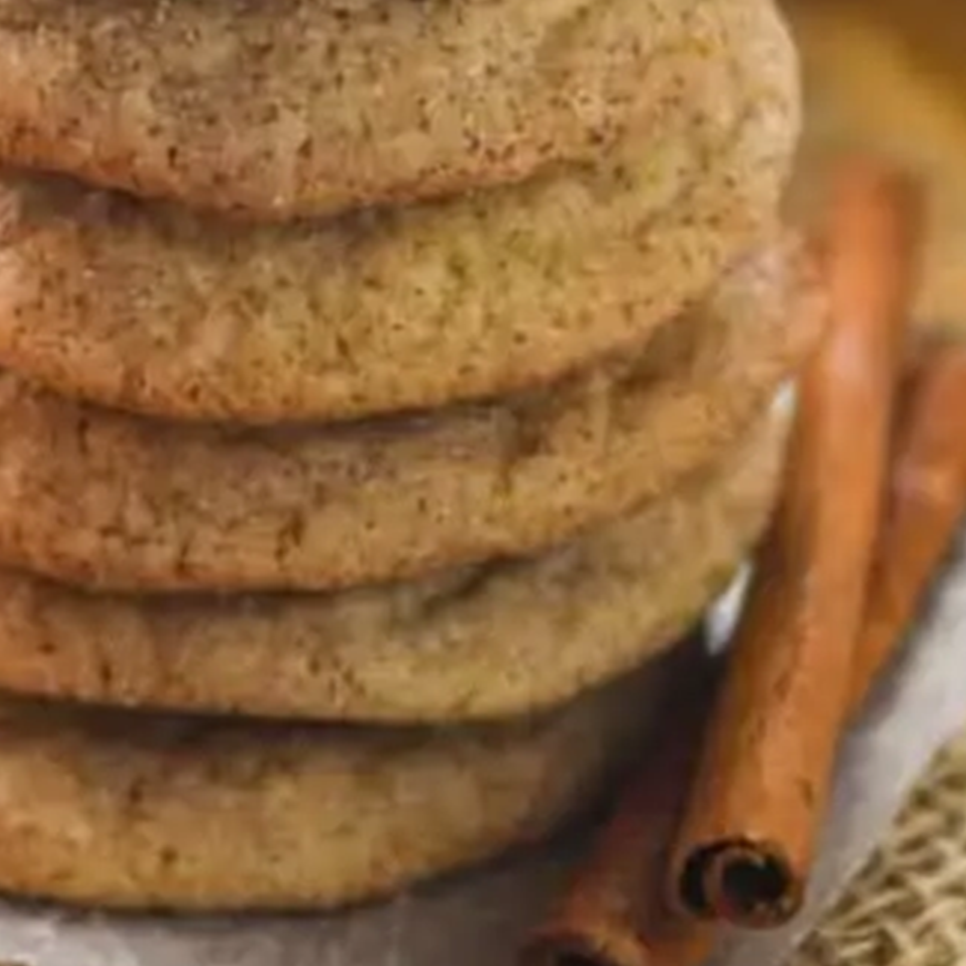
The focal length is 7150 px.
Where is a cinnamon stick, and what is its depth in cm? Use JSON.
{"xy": [804, 578], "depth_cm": 53.9}
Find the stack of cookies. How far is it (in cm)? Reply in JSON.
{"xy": [283, 120], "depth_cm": 48.8}
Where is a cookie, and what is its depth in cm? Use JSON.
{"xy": [274, 40], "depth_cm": 48.9}
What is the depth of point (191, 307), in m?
0.498
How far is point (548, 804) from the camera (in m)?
0.528
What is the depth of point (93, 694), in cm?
51.7
